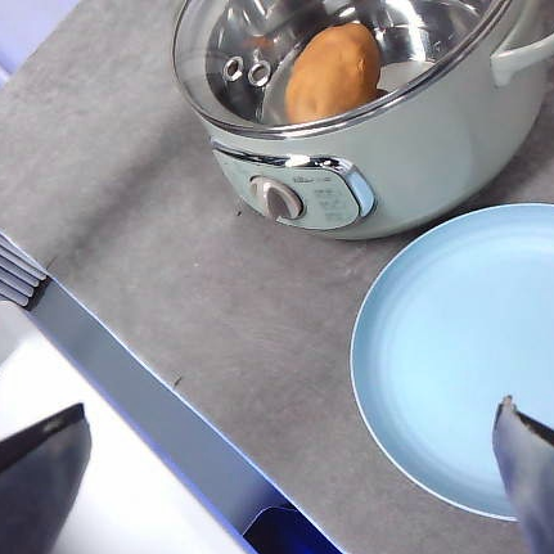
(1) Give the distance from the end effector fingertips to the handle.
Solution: 10.9 inches.
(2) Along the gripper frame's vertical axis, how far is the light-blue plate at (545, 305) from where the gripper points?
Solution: Down 2.4 inches.
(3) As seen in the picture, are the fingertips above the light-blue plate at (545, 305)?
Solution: No.
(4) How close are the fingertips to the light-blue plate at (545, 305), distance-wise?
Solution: 11.4 inches.
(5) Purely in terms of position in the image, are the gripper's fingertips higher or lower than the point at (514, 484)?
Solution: Higher.
